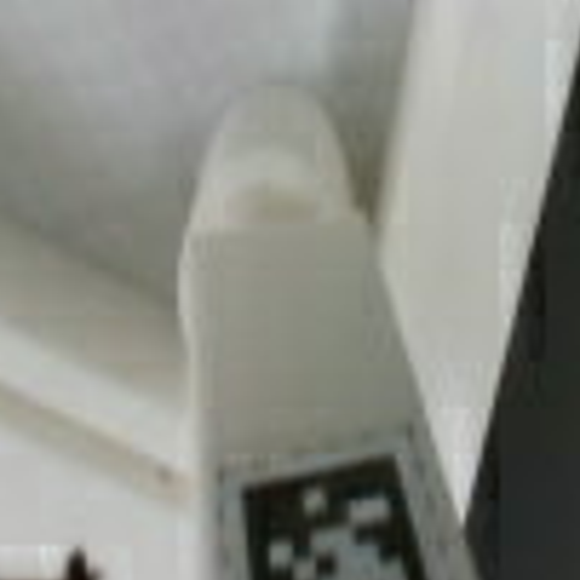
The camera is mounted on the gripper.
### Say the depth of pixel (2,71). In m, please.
0.199 m

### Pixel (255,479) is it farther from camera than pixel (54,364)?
no

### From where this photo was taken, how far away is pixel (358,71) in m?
0.194 m

